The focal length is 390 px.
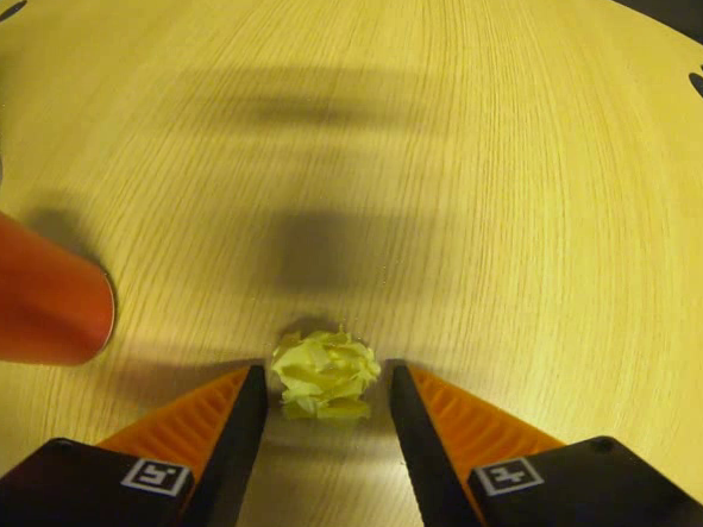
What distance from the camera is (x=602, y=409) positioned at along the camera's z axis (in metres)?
0.154

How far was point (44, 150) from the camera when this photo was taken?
171 mm

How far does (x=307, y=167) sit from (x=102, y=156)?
120 millimetres

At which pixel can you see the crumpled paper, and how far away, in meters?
(325, 371), 0.137 meters

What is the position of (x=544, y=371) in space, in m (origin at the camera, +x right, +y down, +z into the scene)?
(0.092, 0.061, 0.158)

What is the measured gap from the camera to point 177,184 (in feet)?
0.560

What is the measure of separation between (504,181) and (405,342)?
105mm

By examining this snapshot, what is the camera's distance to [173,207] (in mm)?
167

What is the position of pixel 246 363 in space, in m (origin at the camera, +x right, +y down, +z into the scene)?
(-0.043, 0.049, 0.152)

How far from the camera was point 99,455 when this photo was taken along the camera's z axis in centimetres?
6.7

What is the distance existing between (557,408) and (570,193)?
0.422 ft

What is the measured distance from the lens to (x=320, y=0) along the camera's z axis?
0.712 feet

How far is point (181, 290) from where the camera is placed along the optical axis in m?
0.157

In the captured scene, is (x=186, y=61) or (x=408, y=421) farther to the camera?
(x=186, y=61)

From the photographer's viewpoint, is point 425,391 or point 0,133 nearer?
point 425,391

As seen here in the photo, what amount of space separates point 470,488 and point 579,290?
5.40 inches

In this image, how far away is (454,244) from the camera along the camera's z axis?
17.2cm
